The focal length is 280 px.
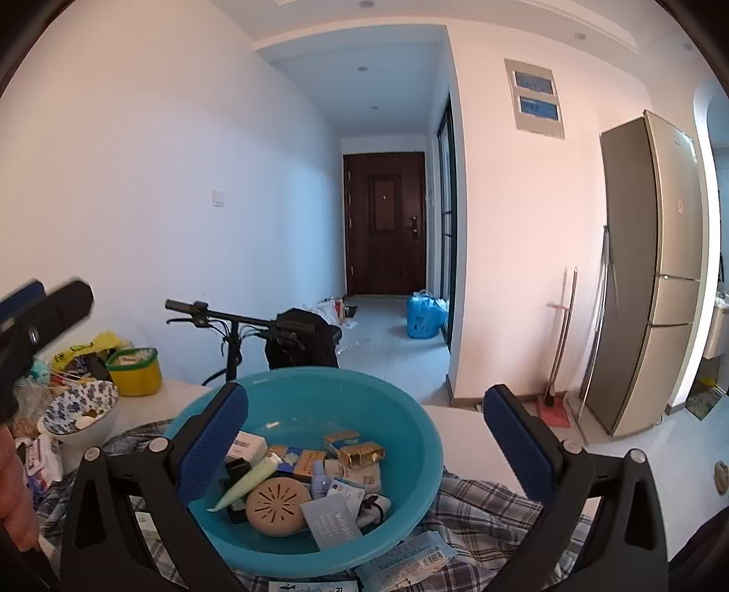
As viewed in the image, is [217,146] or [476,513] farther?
[217,146]

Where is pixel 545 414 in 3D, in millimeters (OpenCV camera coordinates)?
(1080, 653, 1315)

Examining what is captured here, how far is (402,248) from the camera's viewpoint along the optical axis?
409.4 centimetres

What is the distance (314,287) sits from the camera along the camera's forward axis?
2888 mm

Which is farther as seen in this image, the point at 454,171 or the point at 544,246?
the point at 454,171

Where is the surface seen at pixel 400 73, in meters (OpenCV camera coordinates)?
(0.321, -1.992, 1.780)

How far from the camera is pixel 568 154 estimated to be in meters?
1.097

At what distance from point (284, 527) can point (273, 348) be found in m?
1.108

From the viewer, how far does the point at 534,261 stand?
1.313 metres

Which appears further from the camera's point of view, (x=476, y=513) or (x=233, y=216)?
(x=233, y=216)

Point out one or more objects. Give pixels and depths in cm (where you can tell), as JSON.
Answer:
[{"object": "patterned bowl", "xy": [80, 405]}, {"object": "teal basin", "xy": [410, 437], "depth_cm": 31.8}, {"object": "yellow tub", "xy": [135, 371], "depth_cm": 45.9}, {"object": "table", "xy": [460, 424], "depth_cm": 44.5}, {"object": "green tube", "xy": [248, 483], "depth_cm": 26.4}]

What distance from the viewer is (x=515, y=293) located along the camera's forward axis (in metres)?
1.382

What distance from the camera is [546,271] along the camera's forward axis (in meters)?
1.313

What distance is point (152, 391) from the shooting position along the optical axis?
50.0cm

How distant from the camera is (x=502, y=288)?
139.0 cm

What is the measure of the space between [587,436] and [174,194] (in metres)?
2.410

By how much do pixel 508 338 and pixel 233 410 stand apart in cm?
163.2

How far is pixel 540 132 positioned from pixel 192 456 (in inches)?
69.97
